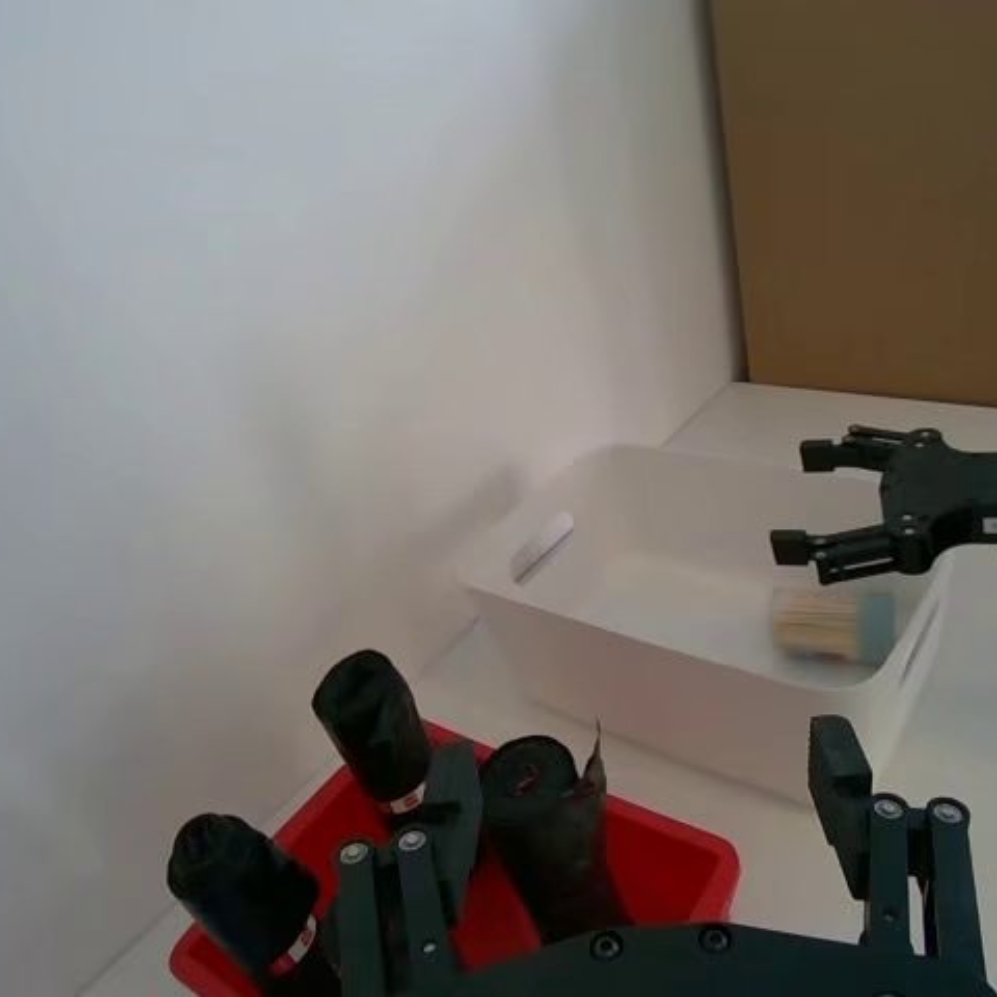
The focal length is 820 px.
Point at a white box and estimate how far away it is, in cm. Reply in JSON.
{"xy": [622, 586], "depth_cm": 69.1}
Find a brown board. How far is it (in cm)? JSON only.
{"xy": [904, 136], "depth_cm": 74.3}
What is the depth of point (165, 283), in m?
0.449
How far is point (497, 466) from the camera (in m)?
0.694
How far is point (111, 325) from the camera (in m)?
0.431
